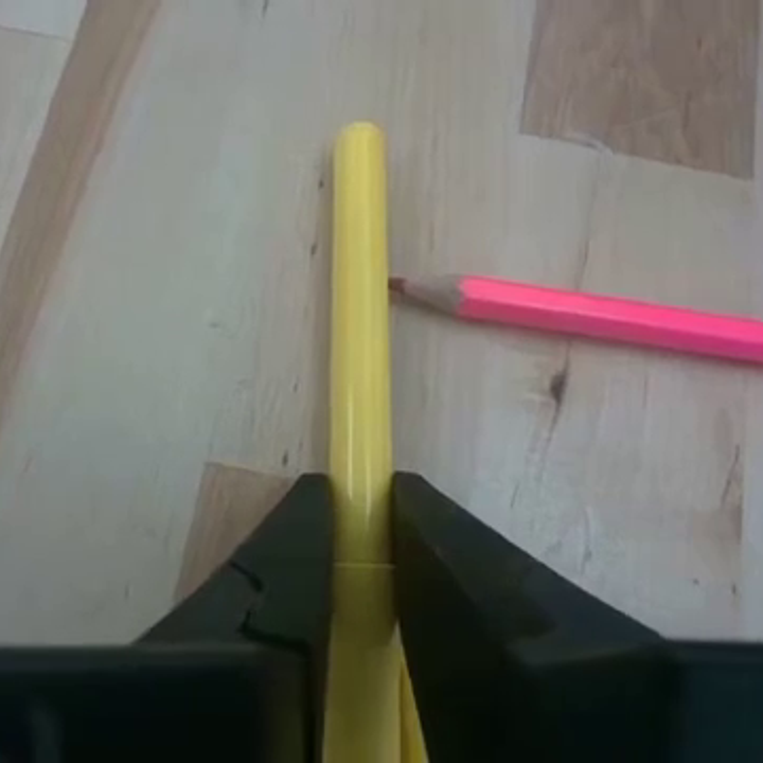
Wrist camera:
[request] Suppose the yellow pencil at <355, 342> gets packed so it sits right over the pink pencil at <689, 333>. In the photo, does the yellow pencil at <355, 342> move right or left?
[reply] right
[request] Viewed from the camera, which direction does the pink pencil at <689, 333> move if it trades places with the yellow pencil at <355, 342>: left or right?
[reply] left
